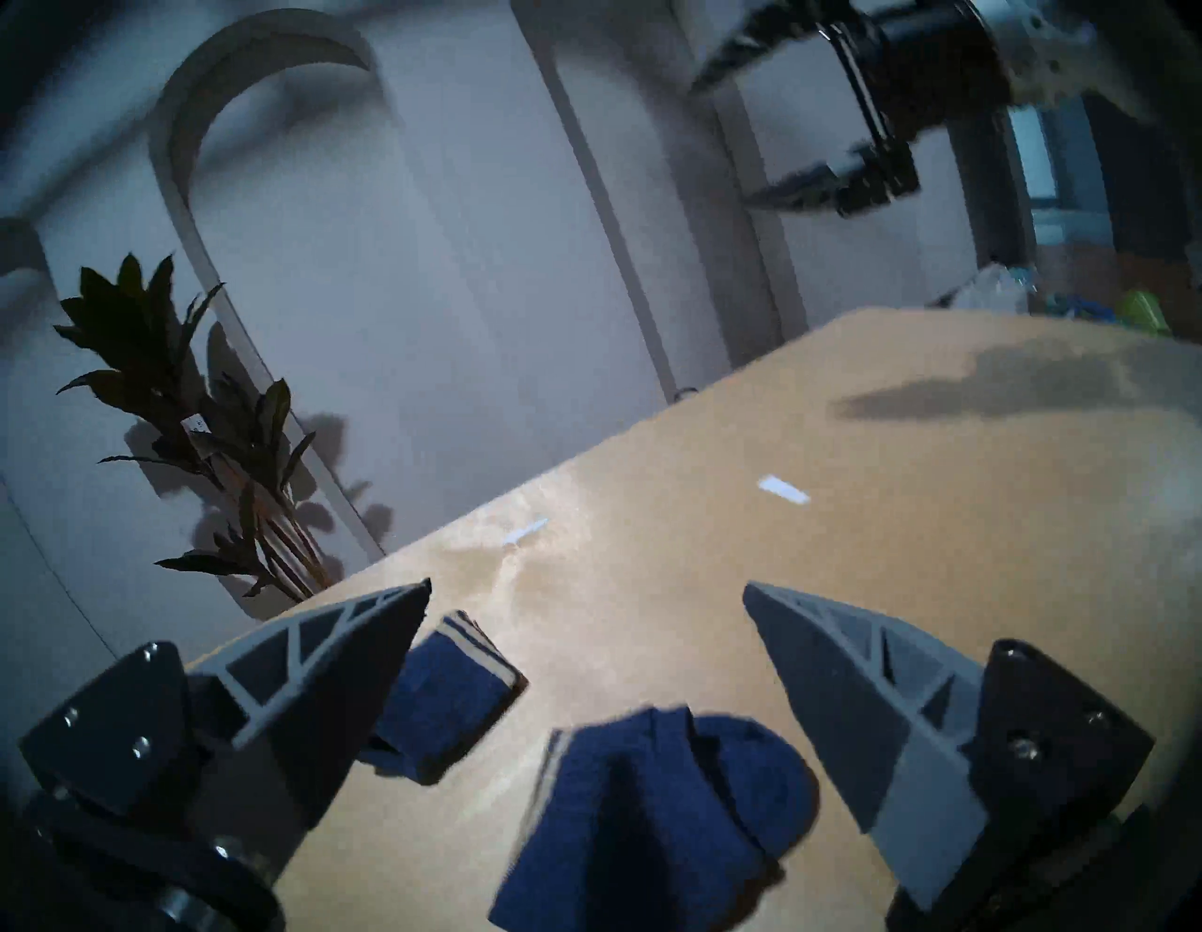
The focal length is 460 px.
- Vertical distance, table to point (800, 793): 0.0 centimetres
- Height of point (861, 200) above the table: 16.6 centimetres
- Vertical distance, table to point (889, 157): 18.6 centimetres
